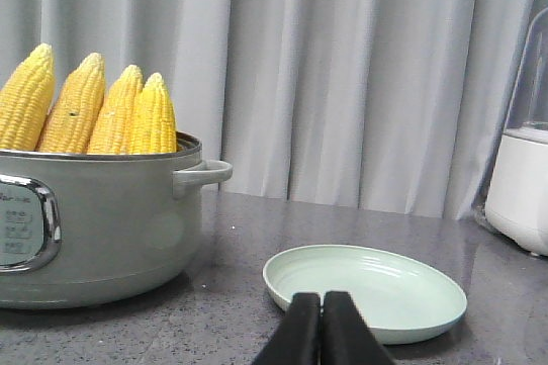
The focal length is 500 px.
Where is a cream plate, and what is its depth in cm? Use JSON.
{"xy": [409, 302], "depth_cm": 50.1}
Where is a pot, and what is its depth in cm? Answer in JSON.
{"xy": [99, 229], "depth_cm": 38.7}
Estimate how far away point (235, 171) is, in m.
0.904
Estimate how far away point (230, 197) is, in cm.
87.2
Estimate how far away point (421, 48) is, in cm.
85.4
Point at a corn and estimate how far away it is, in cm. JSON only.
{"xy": [75, 110], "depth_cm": 52.2}
